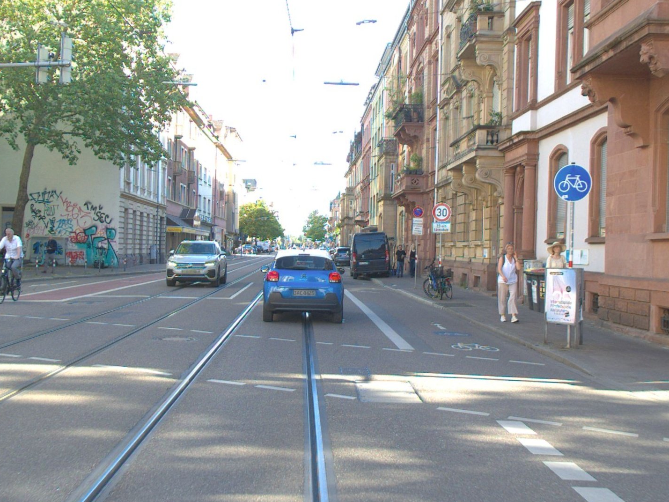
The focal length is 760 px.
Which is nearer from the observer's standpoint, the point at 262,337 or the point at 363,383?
the point at 363,383

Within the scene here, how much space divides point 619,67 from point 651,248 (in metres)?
3.19

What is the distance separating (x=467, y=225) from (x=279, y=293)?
18.4 meters

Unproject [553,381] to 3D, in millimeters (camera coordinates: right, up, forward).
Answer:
(2724, -1547, 9498)

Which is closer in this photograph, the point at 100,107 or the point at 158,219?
the point at 100,107

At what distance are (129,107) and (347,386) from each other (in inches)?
1357

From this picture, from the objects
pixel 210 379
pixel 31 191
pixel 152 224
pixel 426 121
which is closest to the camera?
pixel 210 379

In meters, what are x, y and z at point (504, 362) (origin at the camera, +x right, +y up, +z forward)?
(2.48, -1.54, 11.08)

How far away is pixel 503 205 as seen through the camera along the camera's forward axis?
25.3m

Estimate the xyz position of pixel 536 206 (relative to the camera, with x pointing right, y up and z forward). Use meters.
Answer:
(5.91, 1.23, 22.27)

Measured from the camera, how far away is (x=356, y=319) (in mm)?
16893

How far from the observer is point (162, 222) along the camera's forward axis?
2375 inches

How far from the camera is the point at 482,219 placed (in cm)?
2929

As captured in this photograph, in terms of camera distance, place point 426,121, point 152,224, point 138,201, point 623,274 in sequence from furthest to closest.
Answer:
1. point 152,224
2. point 138,201
3. point 426,121
4. point 623,274

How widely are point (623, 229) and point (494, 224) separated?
38.8ft

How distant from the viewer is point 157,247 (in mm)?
57436

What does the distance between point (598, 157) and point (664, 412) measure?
11.3m

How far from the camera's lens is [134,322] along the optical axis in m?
14.8

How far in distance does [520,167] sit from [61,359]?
16.9m

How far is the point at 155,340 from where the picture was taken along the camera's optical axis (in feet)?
39.2

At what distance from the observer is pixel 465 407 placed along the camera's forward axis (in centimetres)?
766

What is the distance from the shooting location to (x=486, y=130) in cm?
2521

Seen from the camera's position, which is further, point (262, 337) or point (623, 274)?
point (623, 274)
